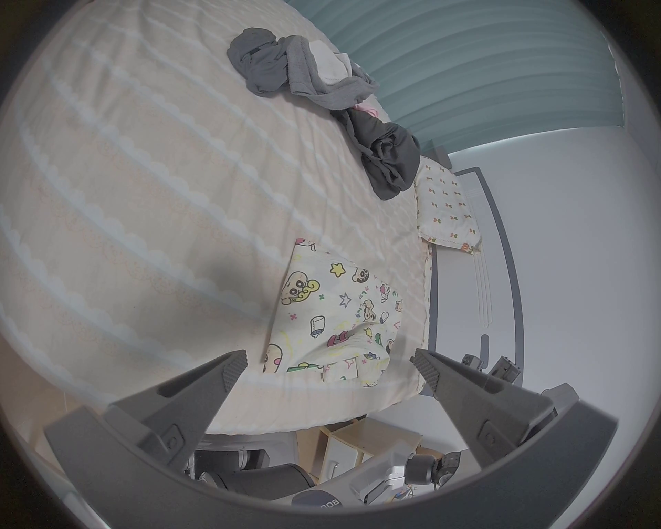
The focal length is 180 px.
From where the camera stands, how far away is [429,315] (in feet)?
2.557

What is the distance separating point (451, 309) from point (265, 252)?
3.084 feet

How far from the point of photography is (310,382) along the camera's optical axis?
9.59 inches

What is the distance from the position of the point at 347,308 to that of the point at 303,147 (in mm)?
295

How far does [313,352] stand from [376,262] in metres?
0.275

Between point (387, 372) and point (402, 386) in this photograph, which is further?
point (402, 386)

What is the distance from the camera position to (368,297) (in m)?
0.312

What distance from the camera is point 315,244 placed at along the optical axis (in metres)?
0.270

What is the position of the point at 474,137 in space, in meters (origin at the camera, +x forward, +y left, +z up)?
(1.025, -1.212, 1.064)

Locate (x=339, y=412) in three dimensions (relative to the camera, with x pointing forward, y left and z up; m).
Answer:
(0.287, -0.020, -0.289)

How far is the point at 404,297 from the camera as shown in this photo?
1.785 feet

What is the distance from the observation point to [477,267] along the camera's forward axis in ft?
2.565

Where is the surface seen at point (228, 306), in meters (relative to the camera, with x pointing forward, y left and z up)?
(0.178, 0.112, -0.046)

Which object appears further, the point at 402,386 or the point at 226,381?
the point at 402,386

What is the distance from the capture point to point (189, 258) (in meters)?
0.154

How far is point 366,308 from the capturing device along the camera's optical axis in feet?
0.998

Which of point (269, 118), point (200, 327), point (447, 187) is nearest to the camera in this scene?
point (200, 327)

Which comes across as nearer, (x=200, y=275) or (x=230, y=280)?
(x=200, y=275)

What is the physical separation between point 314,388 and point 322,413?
0.062 m

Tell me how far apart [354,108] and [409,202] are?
490mm

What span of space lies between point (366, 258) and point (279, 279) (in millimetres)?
226

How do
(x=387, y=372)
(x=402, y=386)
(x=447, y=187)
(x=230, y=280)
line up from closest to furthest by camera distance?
(x=230, y=280) → (x=387, y=372) → (x=402, y=386) → (x=447, y=187)

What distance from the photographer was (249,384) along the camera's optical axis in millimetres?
179
